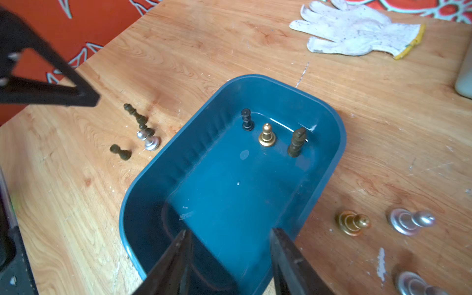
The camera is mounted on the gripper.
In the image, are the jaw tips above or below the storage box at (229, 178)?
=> below
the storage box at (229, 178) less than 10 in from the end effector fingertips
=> yes
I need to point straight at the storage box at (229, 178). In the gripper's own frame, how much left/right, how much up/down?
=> left: 0.1 in and down: 2.4 in
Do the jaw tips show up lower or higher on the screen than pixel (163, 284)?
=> higher
